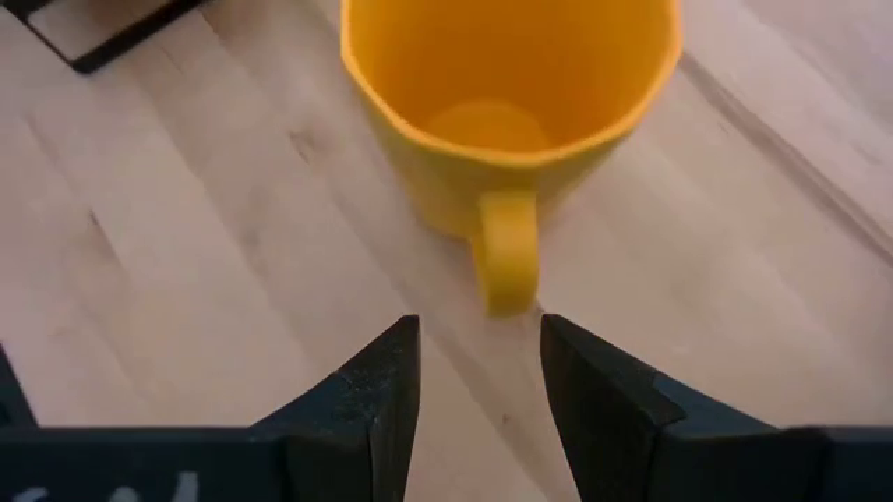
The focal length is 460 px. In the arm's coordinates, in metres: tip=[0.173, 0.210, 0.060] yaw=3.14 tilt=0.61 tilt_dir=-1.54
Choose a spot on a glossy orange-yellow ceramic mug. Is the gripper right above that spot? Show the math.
Glossy orange-yellow ceramic mug: at (509, 103)
Spot straight below the gripper: (478, 345)
Gap right in the picture ≈ 0.016 m
Gap up in the picture ≈ 0.104 m
Picture right, in the arm's axes = (cos(yaw), sin(yaw)) = (cos(3.14), sin(3.14)) = (-1.000, 0.002)
Picture up, in the arm's axes = (-sin(yaw), cos(yaw)) = (-0.002, -1.000)
Move = gap right × picture right + gap up × picture up = 0.016 × (-1.000, 0.002) + 0.104 × (-0.002, -1.000) = (-0.016, -0.104) m
Target = tip + move = (0.173, 0.210) + (-0.016, -0.104) = (0.157, 0.106) m
Distance to move = √((-0.016)² + (-0.104)²) = 0.105 m
Lined up (within 0.02 m)? 0.105 ≥ 0.02, so no
